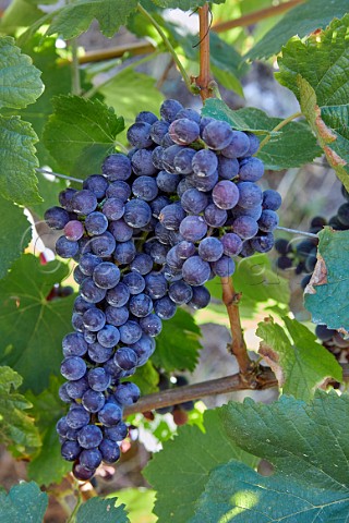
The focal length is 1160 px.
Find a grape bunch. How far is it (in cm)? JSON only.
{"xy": [149, 257], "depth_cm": 64.8}
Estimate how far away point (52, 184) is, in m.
0.914
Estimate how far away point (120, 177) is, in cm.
64.7
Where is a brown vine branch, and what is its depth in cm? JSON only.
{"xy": [236, 325], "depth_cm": 71.7}
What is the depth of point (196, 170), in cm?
58.9
